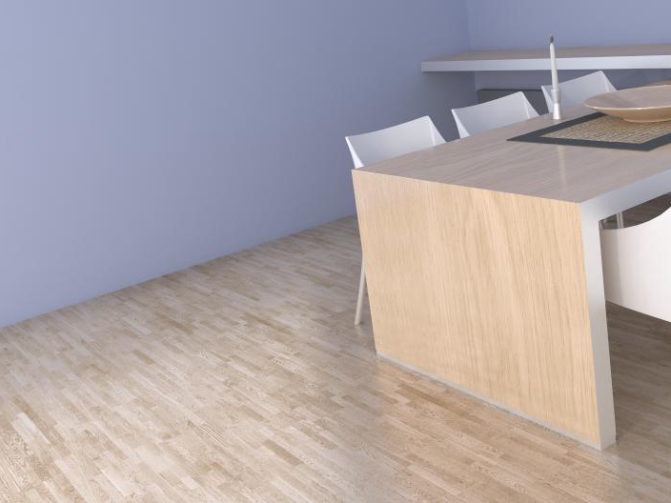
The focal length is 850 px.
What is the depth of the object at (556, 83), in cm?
343.5
